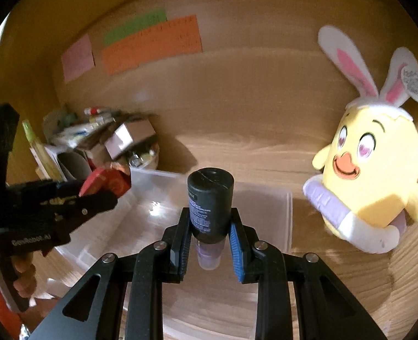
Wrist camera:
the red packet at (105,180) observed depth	14.2 cm
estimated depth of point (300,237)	19.2 cm
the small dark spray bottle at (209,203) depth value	8.7 cm
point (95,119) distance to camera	28.0 cm
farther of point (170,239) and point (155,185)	point (155,185)
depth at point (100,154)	27.9 cm
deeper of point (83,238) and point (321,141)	point (321,141)
